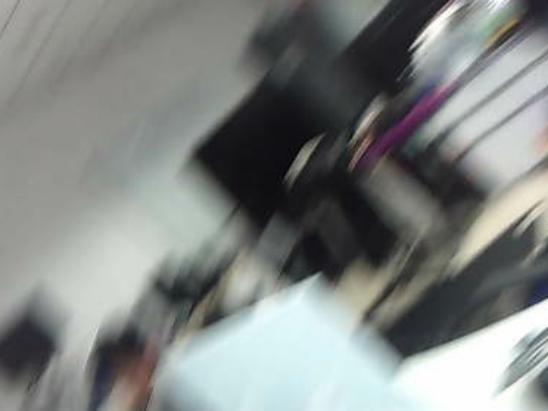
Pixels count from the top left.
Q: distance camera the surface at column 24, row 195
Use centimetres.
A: 473.3 centimetres
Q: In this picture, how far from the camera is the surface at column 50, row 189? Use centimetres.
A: 483.1 centimetres
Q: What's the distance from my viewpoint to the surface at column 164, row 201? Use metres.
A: 5.096 metres
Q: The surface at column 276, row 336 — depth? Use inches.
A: 35.0 inches
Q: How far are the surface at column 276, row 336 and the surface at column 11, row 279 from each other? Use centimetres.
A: 386.2 centimetres
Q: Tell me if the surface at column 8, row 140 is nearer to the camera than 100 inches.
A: no
